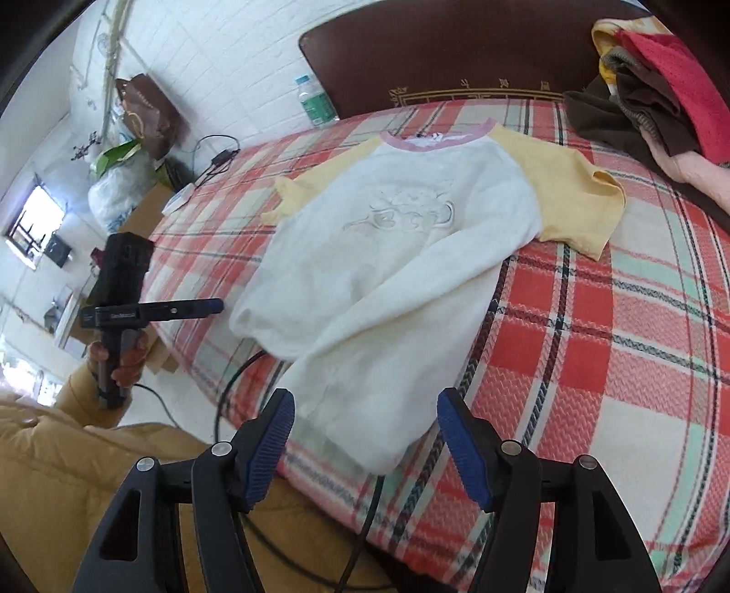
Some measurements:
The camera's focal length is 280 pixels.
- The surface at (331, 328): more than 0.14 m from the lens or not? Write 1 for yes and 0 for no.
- 1
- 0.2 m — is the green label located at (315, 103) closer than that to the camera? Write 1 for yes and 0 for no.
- 0
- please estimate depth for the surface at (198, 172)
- 1.014 m
